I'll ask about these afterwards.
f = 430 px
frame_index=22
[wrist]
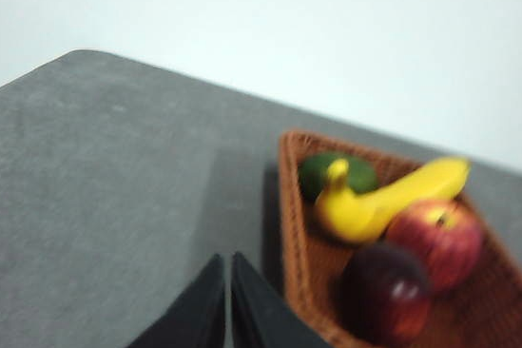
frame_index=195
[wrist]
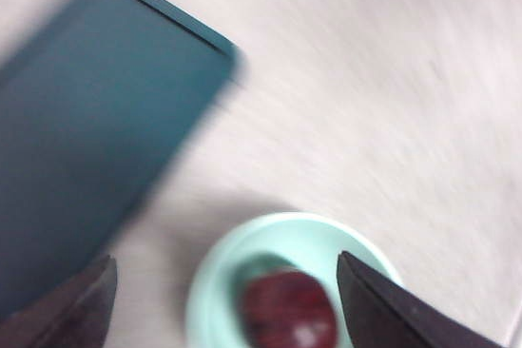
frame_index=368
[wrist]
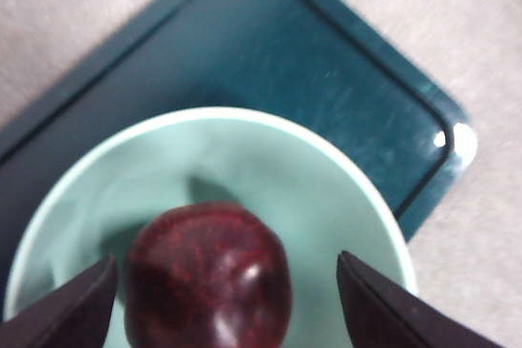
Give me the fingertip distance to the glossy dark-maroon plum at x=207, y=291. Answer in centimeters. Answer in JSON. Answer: {"estimate_cm": 1.3}
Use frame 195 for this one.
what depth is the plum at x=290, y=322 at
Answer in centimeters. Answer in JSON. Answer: {"estimate_cm": 23.2}
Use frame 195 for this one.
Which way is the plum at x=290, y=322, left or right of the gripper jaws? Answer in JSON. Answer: {"estimate": "right"}
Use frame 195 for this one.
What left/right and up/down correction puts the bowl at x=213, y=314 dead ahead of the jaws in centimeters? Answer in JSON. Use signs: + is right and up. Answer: {"right_cm": -1.1, "up_cm": -12.2}
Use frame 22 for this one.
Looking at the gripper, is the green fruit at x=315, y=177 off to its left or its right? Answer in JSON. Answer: {"estimate": "right"}
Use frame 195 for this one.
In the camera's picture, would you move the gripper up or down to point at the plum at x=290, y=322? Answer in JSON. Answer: {"estimate": "down"}
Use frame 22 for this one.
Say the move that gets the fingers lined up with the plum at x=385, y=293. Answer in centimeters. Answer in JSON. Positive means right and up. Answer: {"right_cm": 9.9, "up_cm": -10.4}
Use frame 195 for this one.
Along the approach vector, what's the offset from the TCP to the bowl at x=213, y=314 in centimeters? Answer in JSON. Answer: {"estimate_cm": 12.6}
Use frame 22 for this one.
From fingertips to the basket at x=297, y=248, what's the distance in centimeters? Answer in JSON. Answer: {"estimate_cm": 16.8}
